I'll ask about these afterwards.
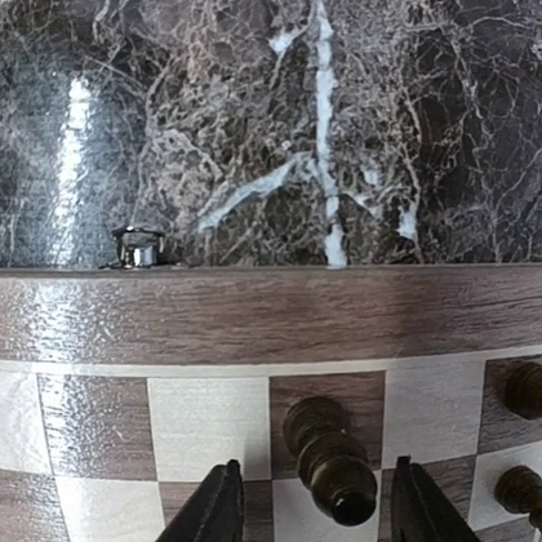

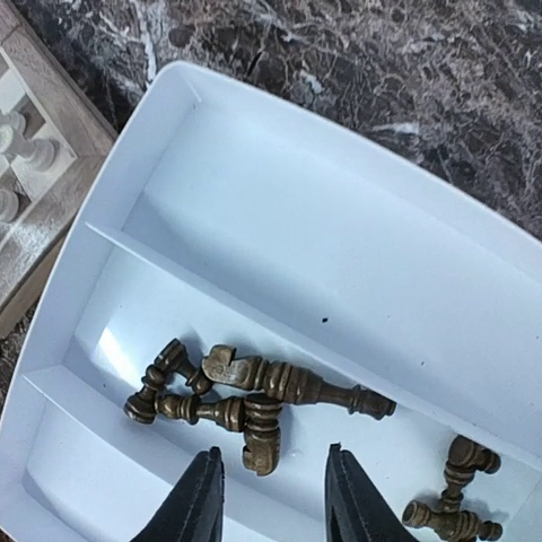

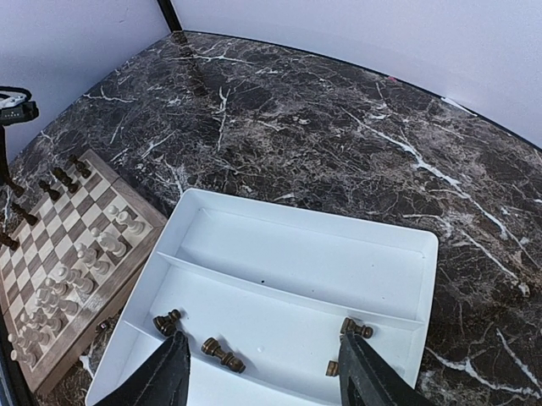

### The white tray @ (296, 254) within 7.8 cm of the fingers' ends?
no

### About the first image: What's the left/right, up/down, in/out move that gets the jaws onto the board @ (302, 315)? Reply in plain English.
Move the gripper 0.4 cm left, 2.8 cm up and 3.0 cm forward.

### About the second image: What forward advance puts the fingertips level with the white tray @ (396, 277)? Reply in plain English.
8.7 cm.

